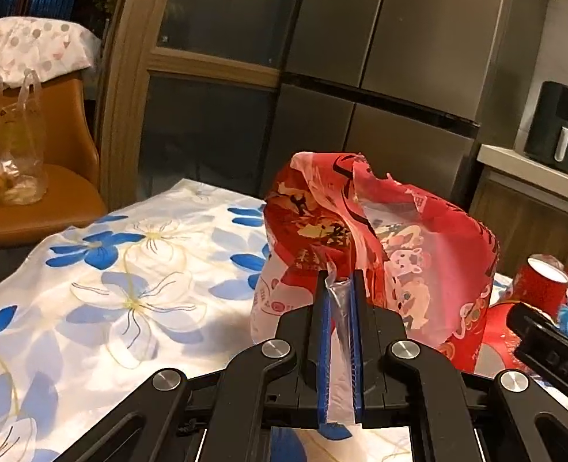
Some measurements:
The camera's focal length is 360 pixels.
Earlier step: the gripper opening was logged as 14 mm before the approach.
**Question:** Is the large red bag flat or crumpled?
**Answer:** Crumpled

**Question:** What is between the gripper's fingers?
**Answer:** Clear crinkled plastic

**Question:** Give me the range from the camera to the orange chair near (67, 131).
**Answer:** Estimated at 90.0 centimeters.

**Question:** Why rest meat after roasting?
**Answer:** To keep its juices in

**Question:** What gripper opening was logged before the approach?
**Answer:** The logged gripper opening was 14 mm.

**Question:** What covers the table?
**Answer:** The table is covered by a white cloth with blue flowers.

